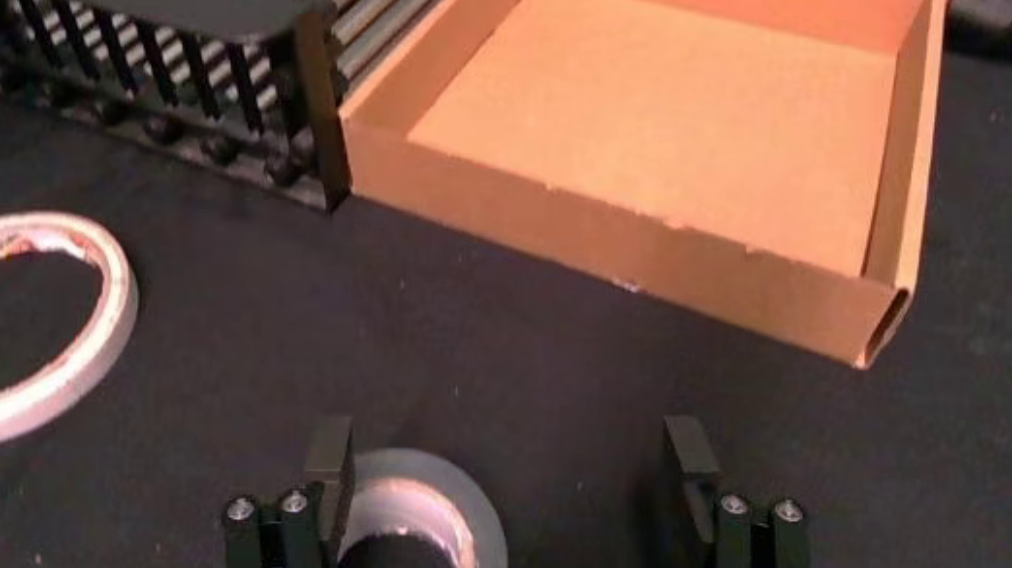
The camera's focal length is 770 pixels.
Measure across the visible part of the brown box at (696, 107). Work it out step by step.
Physical size ≈ 20.2 cm
Endpoints: (428, 15), (925, 186)
Size in pixels = √((925 - 428)² + (186 - 15)²) = 526 px
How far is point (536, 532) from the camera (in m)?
0.21
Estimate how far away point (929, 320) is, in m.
0.26
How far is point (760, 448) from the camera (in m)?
0.23
